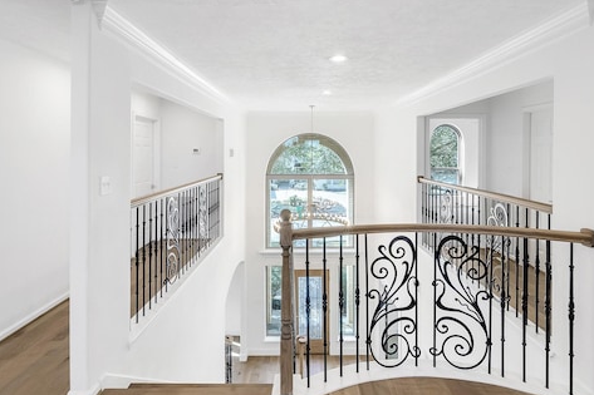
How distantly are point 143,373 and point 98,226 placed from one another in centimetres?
139

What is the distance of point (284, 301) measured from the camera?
272 cm

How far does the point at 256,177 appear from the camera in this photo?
8740mm

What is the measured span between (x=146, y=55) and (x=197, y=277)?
2.58 meters

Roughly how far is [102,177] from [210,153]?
5.11 m

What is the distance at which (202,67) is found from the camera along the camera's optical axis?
4.57 meters

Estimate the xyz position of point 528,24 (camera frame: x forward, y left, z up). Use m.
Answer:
(3.14, -1.52, 1.14)

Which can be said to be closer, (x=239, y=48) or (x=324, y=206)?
(x=239, y=48)

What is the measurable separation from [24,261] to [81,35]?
2286 mm

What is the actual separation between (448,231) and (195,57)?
2.63 meters

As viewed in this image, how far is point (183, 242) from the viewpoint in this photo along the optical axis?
5346mm

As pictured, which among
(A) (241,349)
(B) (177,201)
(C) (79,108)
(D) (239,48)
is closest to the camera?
(C) (79,108)

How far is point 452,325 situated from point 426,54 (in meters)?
2.93

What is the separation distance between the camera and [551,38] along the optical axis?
3.11 m

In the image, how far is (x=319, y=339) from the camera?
904cm

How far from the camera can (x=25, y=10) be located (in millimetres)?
2977

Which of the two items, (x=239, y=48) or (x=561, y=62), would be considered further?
(x=239, y=48)

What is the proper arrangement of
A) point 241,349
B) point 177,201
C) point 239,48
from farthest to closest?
point 241,349 → point 177,201 → point 239,48

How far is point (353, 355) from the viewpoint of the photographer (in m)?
9.03

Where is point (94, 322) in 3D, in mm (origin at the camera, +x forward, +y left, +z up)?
(2777, 1200, -747)

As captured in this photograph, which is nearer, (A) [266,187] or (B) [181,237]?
(B) [181,237]

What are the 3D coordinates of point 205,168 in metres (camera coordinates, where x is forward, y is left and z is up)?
(7.93, 1.54, 0.48)

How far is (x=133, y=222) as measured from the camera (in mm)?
6516
